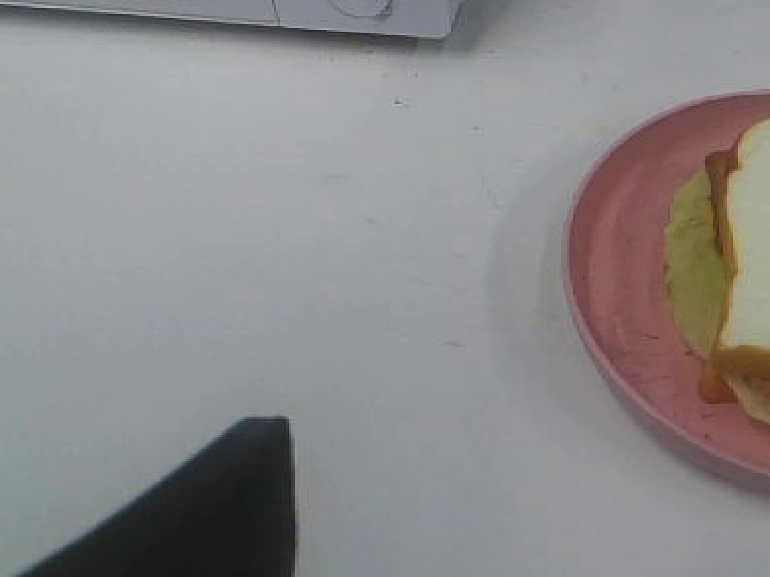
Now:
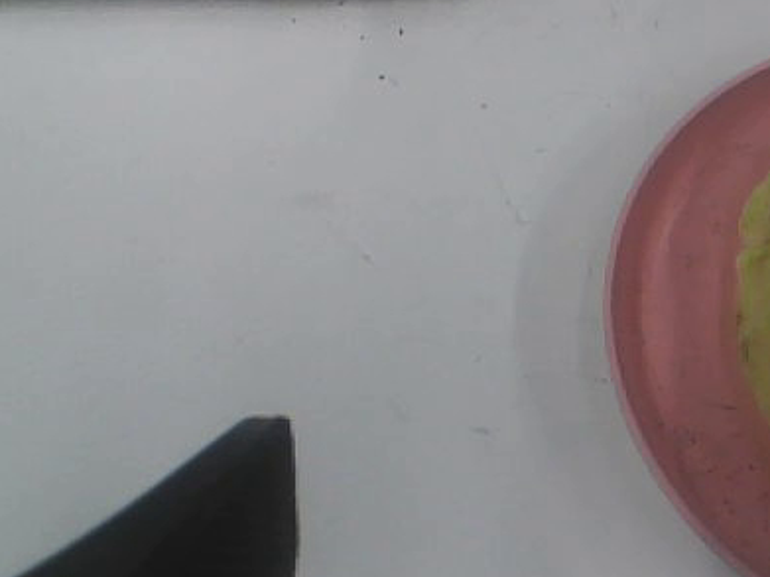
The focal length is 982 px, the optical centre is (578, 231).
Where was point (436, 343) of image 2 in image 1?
[421, 282]
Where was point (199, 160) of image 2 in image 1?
[241, 145]
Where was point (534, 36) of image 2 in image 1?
[520, 87]
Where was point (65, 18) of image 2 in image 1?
[143, 42]
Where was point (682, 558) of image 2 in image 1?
[607, 441]
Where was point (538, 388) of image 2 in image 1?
[501, 318]
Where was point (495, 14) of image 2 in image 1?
[491, 70]
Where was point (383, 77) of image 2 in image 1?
[397, 103]
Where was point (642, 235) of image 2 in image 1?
[595, 211]
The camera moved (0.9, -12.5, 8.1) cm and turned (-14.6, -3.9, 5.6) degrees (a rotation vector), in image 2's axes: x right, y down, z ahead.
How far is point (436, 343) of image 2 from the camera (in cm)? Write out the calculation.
Match in image 1: (421, 282)
Lens distortion: small
With the camera's turn undone = (421, 282) rotated by (14.6, 3.9, -5.6) degrees = (480, 42)
Disparity in y = 42 - 343 = -301 px
Pixels from centre = 42 - 231 = -189 px
Depth = (focal length * move down - pixels from centre * move ahead) / disparity = (982 * (-12.5) - (-189) * 8.1) / (-301) = (-12275 - (-1530.9)) / (-301) = -10744.1 / (-301) = 35.7 cm
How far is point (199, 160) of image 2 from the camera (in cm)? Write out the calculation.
Match in image 1: (241, 145)
Lens distortion: small
With the camera's turn undone = (241, 145) rotated by (14.6, 3.9, -5.6) degrees = (280, -81)
Disparity in y = -81 - 160 = -241 px
Pixels from centre = -81 - 231 = -312 px
Depth = (focal length * move down - pixels from centre * move ahead) / disparity = (982 * (-12.5) - (-312) * 8.1) / (-241) = (-12275 - (-2527.2)) / (-241) = -9747.8 / (-241) = 40.4 cm
